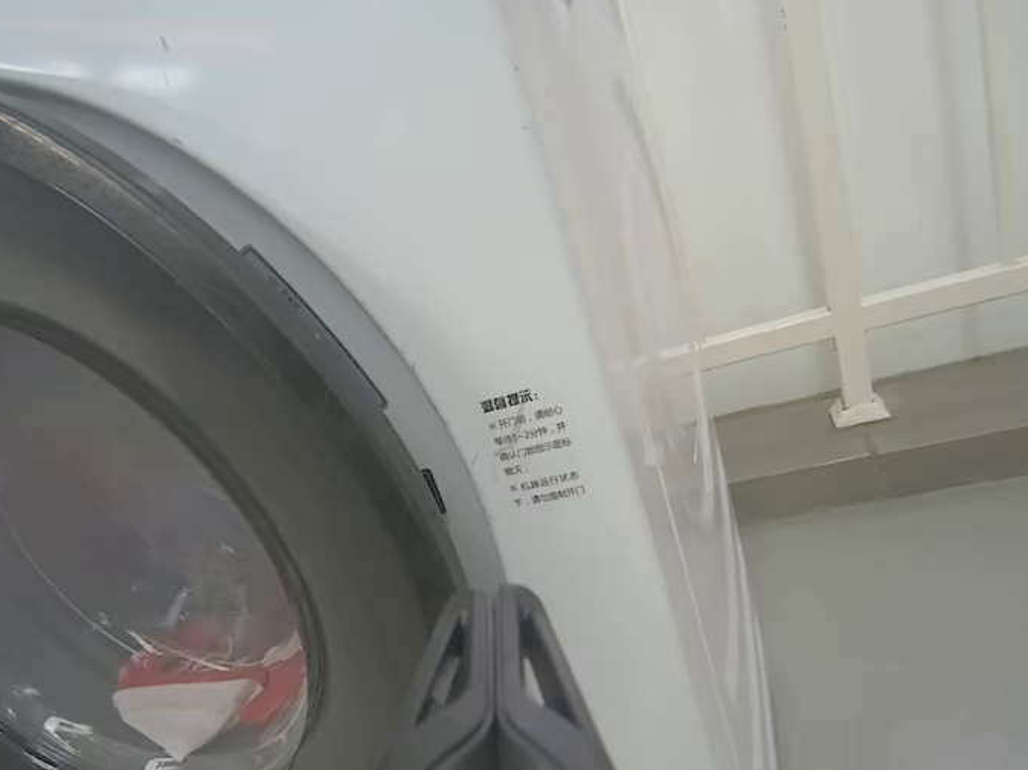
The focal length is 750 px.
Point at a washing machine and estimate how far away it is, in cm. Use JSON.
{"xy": [87, 269], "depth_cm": 23.8}
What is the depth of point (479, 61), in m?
0.215
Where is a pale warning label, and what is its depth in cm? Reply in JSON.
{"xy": [528, 432], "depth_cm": 26.6}
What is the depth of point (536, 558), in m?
0.290
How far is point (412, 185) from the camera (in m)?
0.236
